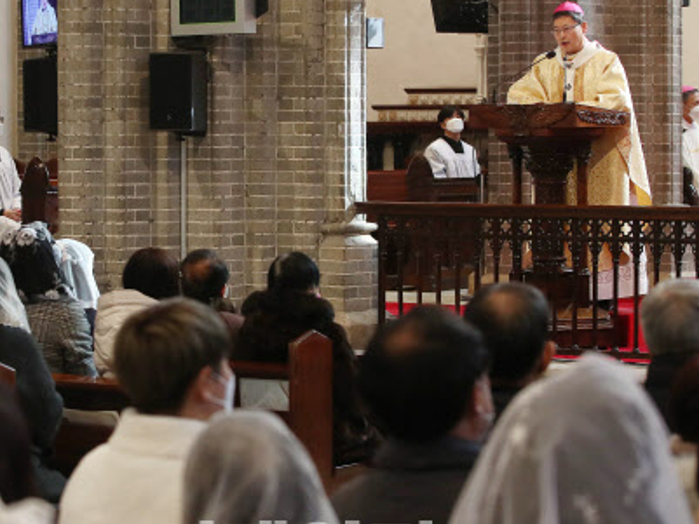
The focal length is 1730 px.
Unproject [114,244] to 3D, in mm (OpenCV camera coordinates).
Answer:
(-1556, -115, 11423)

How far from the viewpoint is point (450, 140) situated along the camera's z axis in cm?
1594

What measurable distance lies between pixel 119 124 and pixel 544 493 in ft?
29.2

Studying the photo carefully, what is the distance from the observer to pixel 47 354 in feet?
23.9

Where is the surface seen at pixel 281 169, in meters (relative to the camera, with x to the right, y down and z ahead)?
(-0.46, -0.62, 11.61)

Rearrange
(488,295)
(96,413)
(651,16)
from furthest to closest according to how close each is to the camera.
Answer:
1. (651,16)
2. (96,413)
3. (488,295)

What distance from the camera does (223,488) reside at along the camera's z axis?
117 inches

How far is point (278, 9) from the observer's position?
11.4 meters

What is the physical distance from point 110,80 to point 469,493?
876cm

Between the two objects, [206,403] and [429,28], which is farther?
[429,28]

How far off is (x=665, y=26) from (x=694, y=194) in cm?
168

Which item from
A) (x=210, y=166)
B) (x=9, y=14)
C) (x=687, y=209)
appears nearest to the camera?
(x=687, y=209)

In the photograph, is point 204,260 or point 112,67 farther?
point 112,67

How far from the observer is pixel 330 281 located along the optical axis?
11.4 m

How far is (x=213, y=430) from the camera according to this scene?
3029 mm

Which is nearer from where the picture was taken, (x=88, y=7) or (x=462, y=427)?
(x=462, y=427)

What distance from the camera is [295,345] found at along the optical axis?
21.4 feet

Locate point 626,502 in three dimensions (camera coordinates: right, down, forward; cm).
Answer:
(44, 39, 280)

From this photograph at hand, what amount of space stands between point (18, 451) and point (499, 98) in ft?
37.2

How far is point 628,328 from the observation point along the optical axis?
10737 mm

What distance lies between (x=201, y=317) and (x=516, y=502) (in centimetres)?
130

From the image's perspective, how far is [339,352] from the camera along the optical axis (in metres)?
6.96

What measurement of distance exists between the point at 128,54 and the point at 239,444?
8.64 meters
